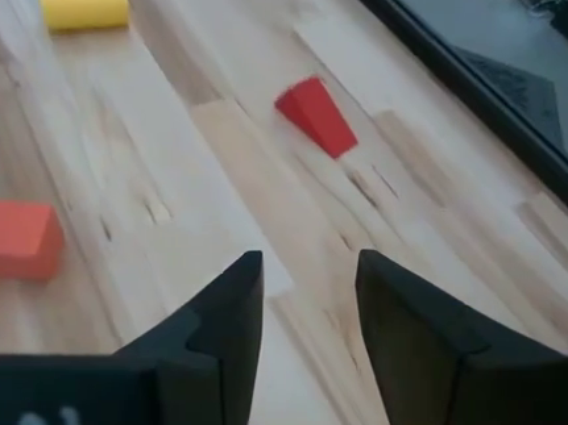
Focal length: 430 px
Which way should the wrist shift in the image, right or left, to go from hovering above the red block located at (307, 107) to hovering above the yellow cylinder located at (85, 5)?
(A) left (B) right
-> (A)
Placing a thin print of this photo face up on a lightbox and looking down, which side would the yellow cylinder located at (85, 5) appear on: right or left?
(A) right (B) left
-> (B)
